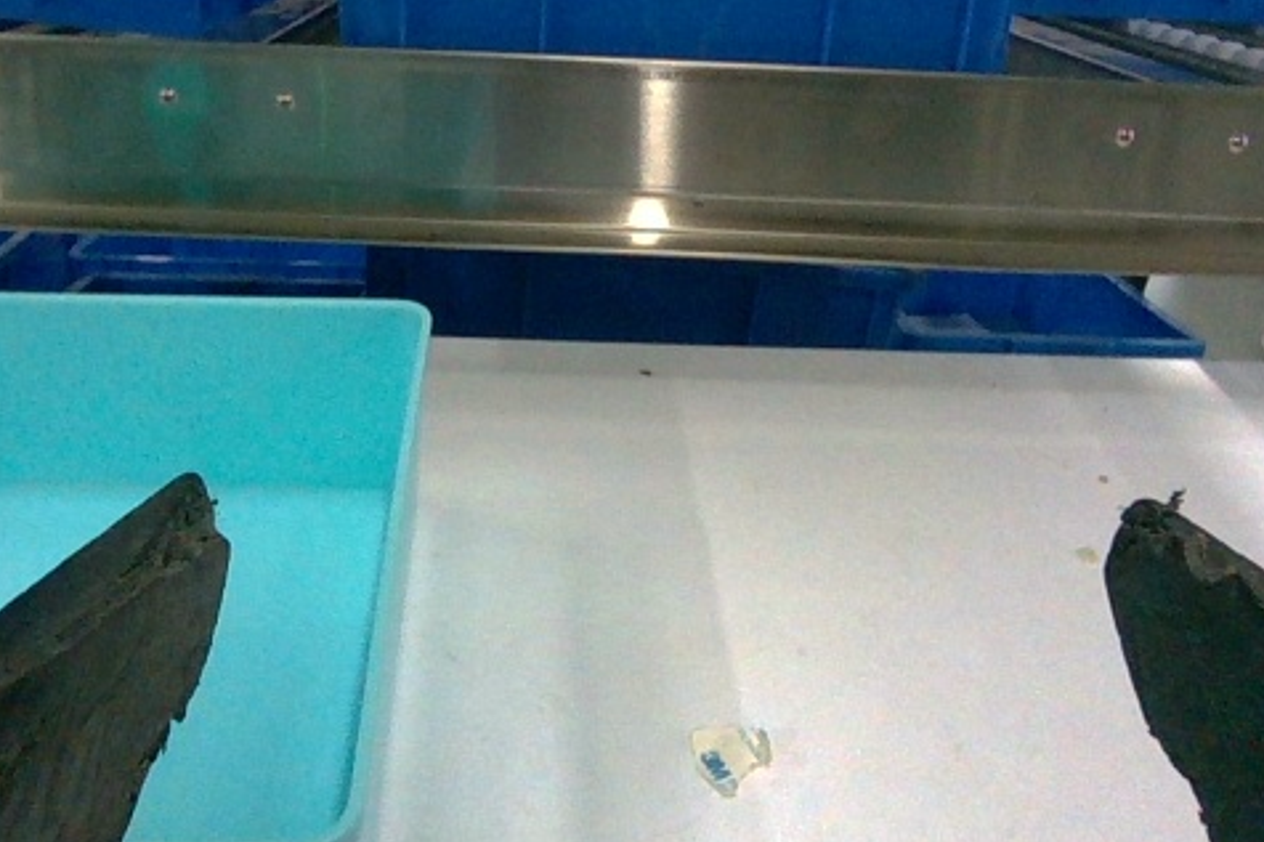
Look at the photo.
How wide does the small scrap located at column 726, row 755 measure? I'd estimate 0.027m.
Give the depth of the small scrap located at column 726, row 755 relative to the camera. Close to 0.380m.
Camera-to-tabletop located at column 890, row 545 range? It's 0.483m away.
